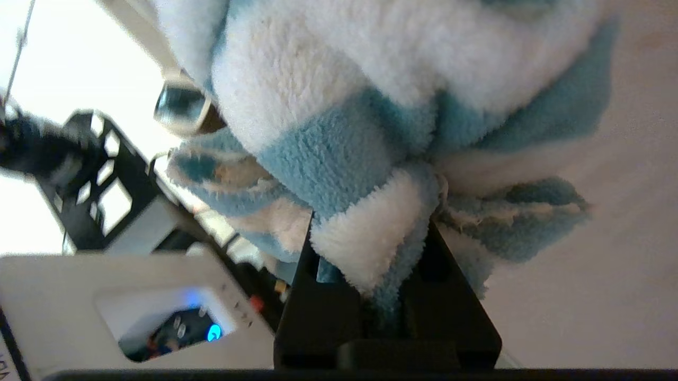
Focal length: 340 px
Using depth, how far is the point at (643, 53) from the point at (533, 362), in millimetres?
292 mm
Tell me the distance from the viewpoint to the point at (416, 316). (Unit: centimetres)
Maybe 7.4 cm.
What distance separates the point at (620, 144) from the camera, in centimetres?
30.1 cm from the camera.
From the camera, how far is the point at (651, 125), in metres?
Approximately 0.298 m.
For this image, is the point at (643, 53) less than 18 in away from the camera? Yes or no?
Yes
